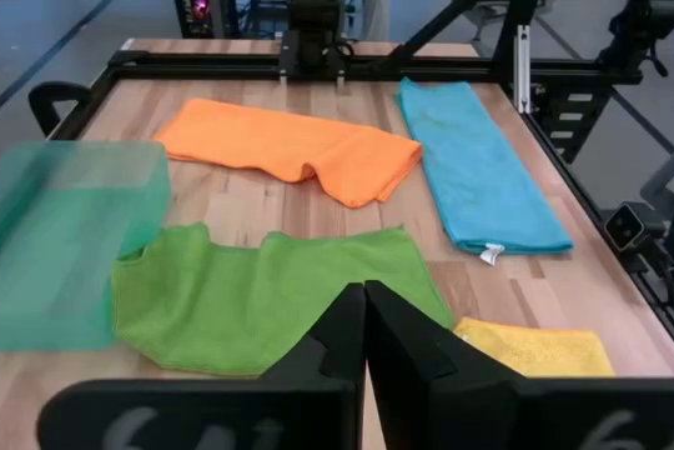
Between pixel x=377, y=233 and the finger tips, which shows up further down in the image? The finger tips.
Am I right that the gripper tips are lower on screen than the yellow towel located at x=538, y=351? No.
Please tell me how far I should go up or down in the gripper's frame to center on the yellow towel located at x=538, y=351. Down 0.185 m.
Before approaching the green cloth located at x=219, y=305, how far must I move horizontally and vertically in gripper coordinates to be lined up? Left 0.116 m; down 0.154 m.
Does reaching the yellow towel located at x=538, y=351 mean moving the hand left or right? Right.
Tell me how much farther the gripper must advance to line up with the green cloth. 0.257 m.
